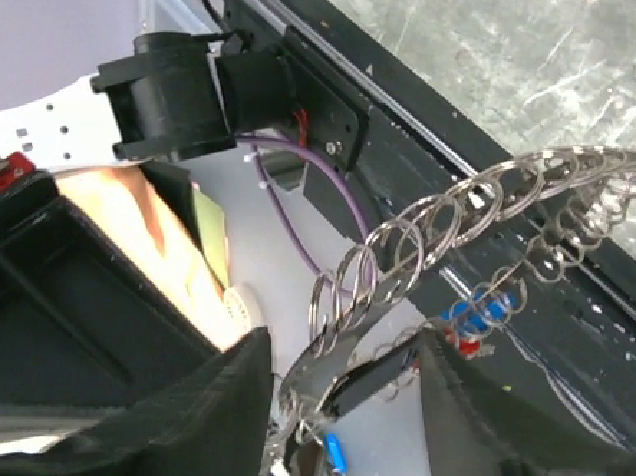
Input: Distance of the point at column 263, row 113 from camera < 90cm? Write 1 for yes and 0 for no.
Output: 1
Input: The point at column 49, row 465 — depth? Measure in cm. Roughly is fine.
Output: About 6cm from the camera.
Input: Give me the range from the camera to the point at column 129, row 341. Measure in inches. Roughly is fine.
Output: Approximately 6in.
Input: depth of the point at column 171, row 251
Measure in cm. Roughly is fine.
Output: About 78cm from the camera.
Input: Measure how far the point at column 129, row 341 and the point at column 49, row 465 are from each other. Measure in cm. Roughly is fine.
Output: That's roughly 10cm.
